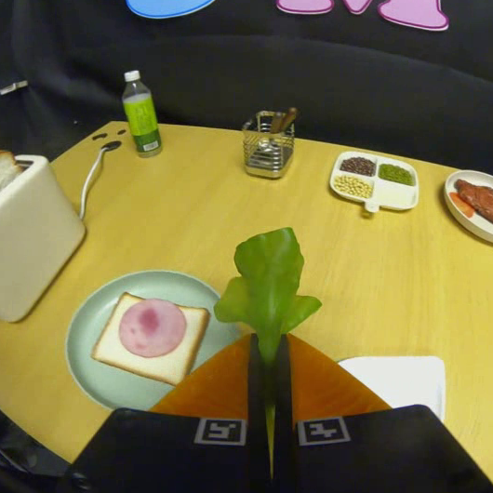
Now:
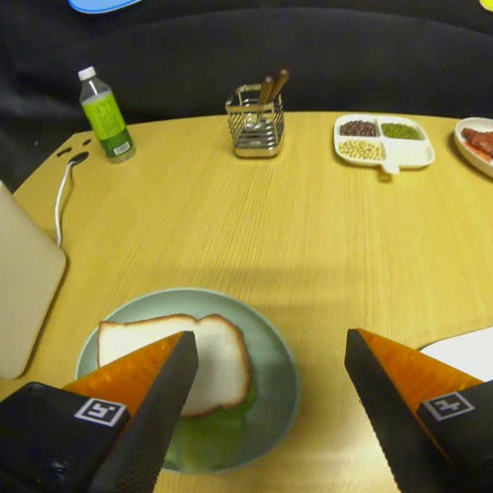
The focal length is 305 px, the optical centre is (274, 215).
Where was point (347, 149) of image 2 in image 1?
[340, 183]
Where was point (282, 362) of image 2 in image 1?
[226, 349]
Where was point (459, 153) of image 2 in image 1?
[443, 203]
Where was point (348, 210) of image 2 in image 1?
[323, 236]
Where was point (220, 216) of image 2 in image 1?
[217, 222]
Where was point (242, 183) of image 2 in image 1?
[243, 196]
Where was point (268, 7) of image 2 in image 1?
[301, 38]
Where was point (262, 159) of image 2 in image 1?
[266, 179]
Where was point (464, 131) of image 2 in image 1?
[457, 182]
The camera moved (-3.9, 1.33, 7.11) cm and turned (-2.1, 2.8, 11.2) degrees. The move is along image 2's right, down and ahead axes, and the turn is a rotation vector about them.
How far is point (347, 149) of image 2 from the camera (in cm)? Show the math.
Match in image 1: (340, 183)
Lens distortion: too large to triangulate
Depth ~ 45.9 cm
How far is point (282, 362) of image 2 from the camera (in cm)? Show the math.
Match in image 1: (226, 349)
Lens distortion: too large to triangulate
Depth ~ 22.6 cm
